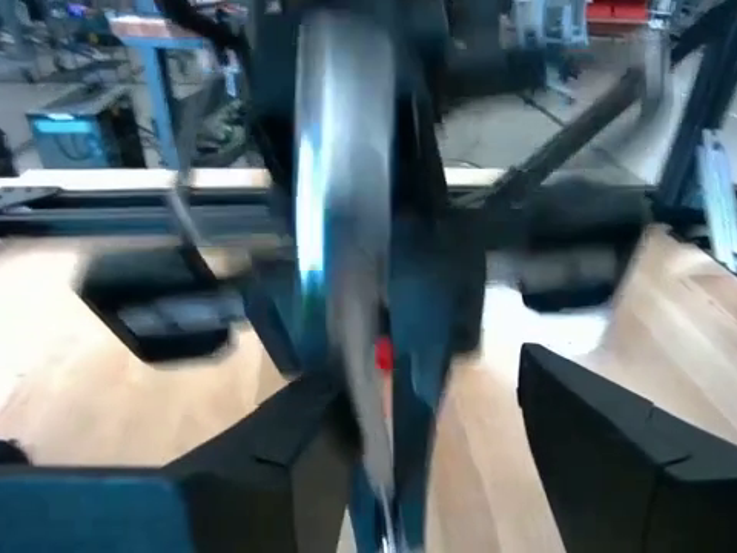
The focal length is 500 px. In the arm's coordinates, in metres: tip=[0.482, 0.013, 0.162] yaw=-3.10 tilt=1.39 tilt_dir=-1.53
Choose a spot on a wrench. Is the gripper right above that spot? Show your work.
Wrench: at (338, 231)
Going straight down, the gripper lands at: (439, 464)
Offset right in the picture ≈ -0.025 m
Offset up in the picture ≈ 0.010 m
Picture right, in the arm's axes = (cos(yaw), sin(yaw)) = (cos(-3.10), sin(-3.10)) = (-0.999, -0.042)
Picture up, in the arm's axes = (-sin(yaw), cos(yaw)) = (0.042, -0.999)
Move = offset right · picture right + offset up · picture up = -0.025 · (-0.999, -0.042) + 0.010 · (0.042, -0.999) = (0.025, -0.009) m
Goal = tip + move = (0.482, 0.013) + (0.025, -0.009) = (0.507, 0.004) m
Length of the move = √(0.025² + (-0.009)²) = 0.027 m
Lined up (within 0.02 m)? 0.027 ≥ 0.02, so no
